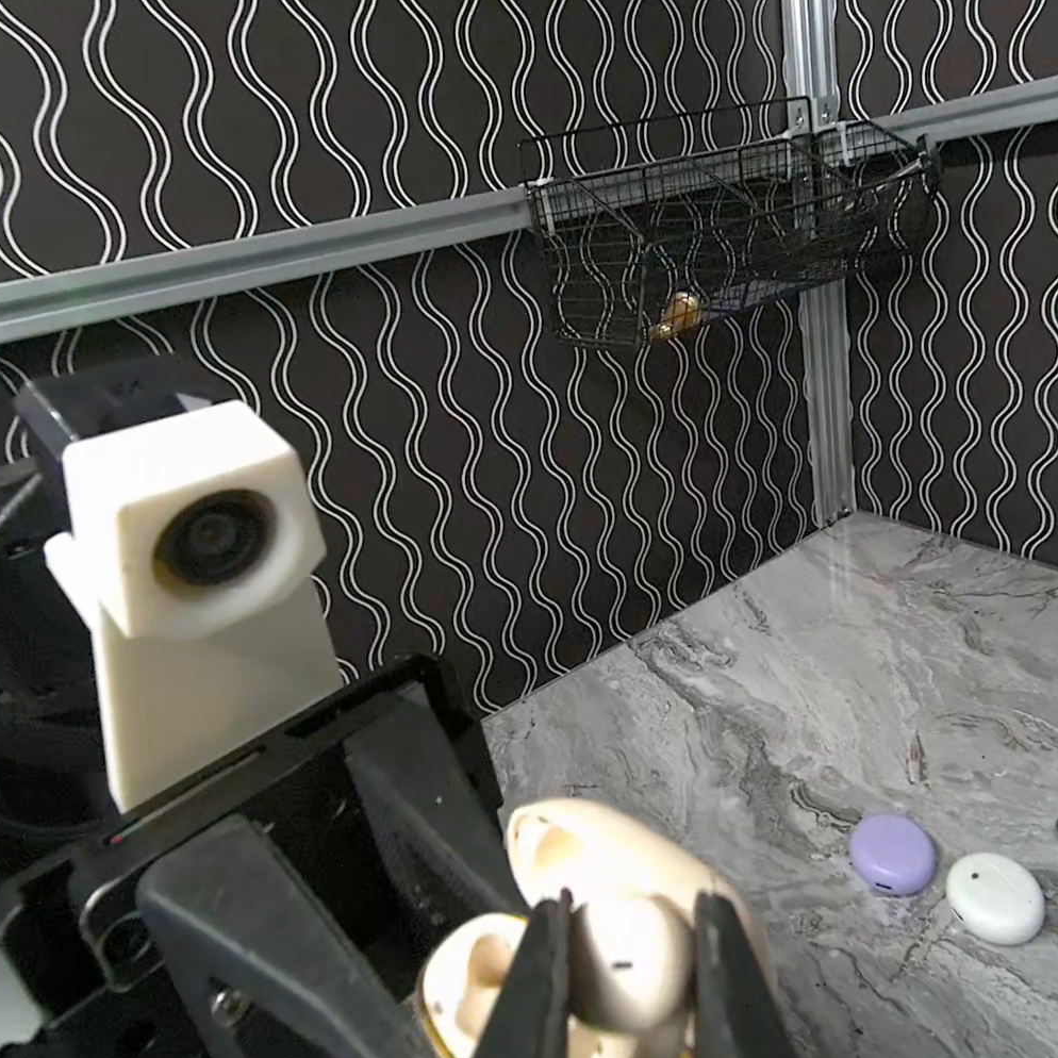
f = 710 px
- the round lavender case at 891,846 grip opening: 1.9 in
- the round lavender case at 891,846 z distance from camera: 17.0 in
